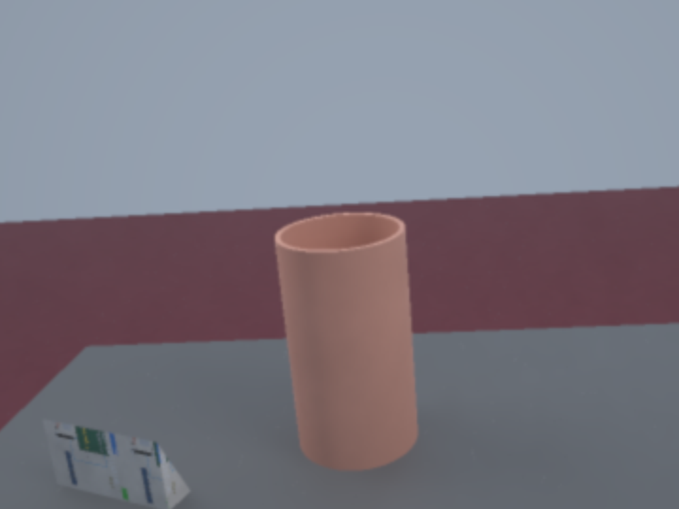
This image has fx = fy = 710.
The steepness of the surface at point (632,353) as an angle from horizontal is 0 deg.
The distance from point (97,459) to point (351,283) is 24 centimeters.
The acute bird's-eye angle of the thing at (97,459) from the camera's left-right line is 26 deg.
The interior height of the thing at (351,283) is 18 centimeters.
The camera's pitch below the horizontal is 18 deg.
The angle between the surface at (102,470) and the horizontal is 90 deg.
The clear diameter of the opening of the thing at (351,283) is 9 centimeters.
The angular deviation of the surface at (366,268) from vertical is 0 deg.
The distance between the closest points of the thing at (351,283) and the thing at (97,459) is 9 centimeters.
